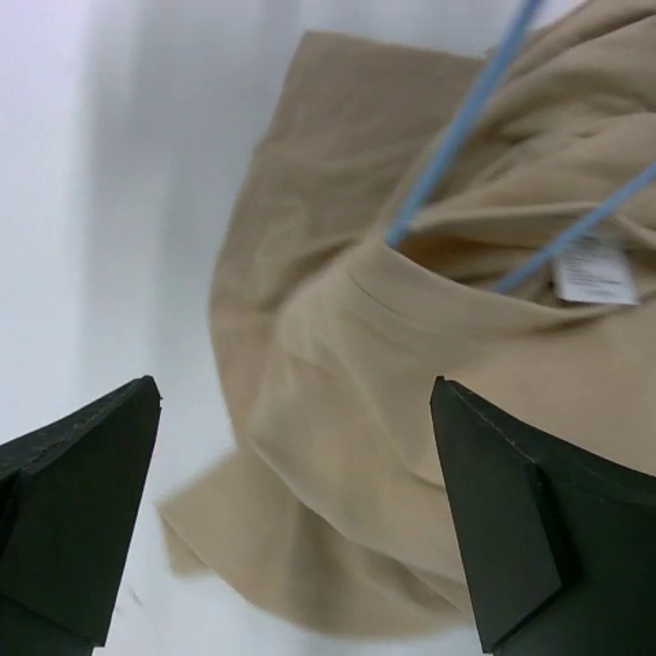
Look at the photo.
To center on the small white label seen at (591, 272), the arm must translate right.
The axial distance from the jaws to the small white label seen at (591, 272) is 7.7 cm.
